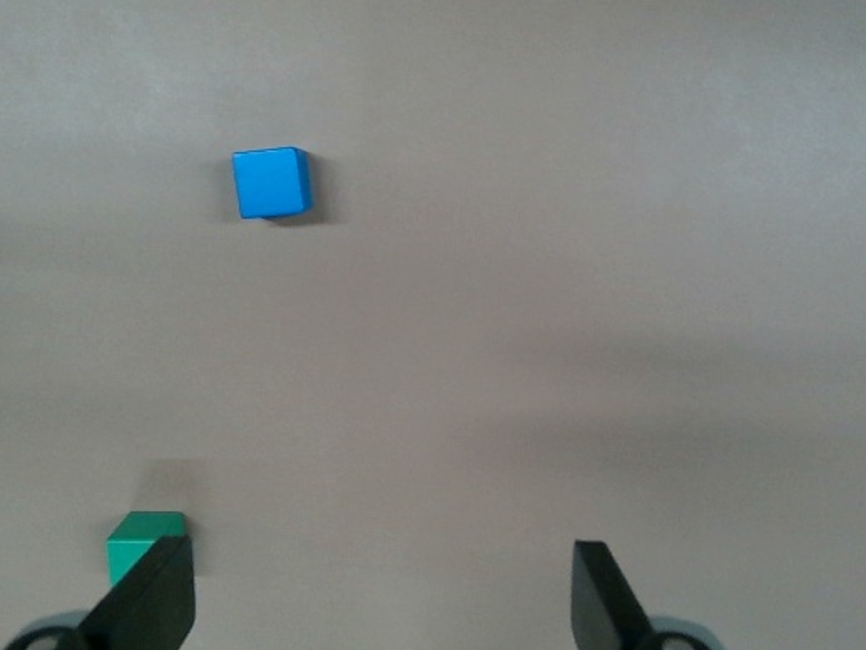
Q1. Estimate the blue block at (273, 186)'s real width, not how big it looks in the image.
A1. roughly 0.055 meters

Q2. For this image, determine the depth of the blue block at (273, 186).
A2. Depth: 0.486 meters.

